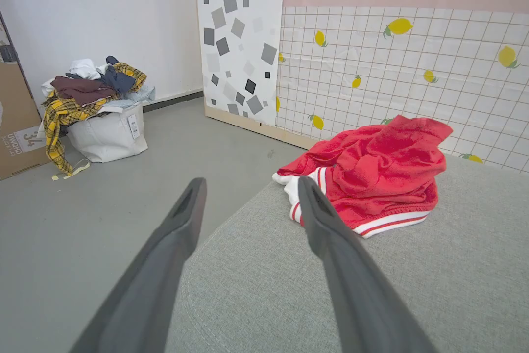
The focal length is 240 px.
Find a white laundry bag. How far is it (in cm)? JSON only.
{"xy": [102, 127], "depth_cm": 109.4}
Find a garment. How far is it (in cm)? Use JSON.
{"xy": [370, 172], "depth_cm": 28.3}
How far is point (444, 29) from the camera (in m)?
0.721
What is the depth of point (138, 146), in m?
1.251
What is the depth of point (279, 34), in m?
1.068
